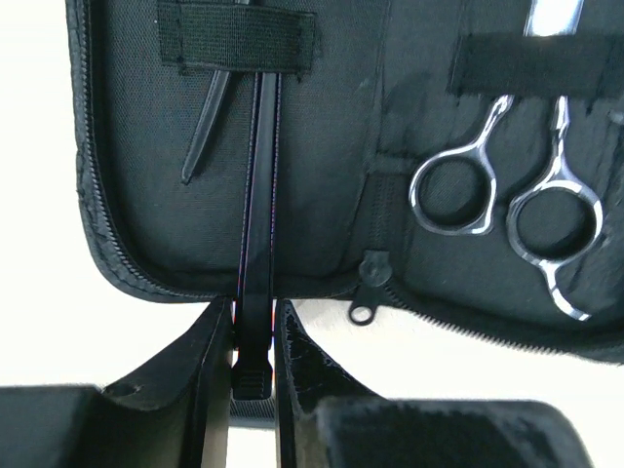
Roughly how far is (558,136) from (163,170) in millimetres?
122

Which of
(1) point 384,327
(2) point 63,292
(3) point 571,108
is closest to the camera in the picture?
(3) point 571,108

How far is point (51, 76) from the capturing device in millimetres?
155

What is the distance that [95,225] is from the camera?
146 mm

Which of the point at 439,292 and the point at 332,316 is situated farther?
the point at 332,316

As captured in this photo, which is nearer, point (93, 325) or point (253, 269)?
point (253, 269)

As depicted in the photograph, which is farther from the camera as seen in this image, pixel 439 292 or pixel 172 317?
pixel 172 317

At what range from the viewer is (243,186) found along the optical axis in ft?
0.46

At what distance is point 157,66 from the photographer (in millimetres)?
130

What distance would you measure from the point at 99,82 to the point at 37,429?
13.2 cm

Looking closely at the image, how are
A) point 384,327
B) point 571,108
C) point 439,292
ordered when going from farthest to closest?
point 384,327 → point 439,292 → point 571,108

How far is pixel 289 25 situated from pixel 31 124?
120 millimetres

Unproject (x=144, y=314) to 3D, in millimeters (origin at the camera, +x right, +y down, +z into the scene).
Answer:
(-78, 37, 188)

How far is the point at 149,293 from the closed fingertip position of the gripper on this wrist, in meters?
0.04

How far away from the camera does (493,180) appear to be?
4.99 inches

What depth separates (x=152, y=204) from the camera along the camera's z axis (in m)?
0.15

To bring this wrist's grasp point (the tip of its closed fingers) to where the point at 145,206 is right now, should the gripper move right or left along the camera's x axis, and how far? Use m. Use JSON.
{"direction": "left", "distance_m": 0.041}

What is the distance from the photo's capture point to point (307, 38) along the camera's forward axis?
0.396ft

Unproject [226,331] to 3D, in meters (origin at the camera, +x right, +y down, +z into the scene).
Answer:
(-0.023, 0.026, 0.109)

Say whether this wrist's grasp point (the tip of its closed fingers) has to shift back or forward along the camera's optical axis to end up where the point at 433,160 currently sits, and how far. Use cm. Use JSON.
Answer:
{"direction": "back", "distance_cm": 1.8}

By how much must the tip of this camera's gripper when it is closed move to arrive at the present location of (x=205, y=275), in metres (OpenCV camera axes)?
(-0.020, -0.010, 0.007)

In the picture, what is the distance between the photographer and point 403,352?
0.17 m

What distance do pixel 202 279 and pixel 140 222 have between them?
0.03 m

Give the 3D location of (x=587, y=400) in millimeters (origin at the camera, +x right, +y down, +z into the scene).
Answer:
(101, 62, 162)

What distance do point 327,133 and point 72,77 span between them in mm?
91

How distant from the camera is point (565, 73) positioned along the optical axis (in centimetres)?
11.4

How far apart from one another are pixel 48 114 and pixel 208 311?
0.369 feet
